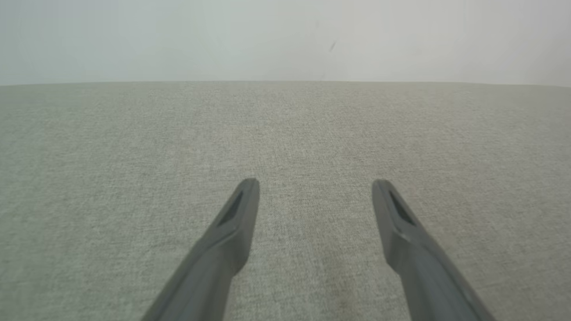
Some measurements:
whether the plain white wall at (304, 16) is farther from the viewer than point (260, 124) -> Yep
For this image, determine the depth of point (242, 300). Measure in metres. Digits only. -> 0.119
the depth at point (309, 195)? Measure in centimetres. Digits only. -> 16.9
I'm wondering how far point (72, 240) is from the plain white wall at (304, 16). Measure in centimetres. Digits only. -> 46.7
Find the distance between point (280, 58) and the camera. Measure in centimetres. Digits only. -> 51.6
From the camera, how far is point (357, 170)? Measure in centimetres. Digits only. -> 19.0
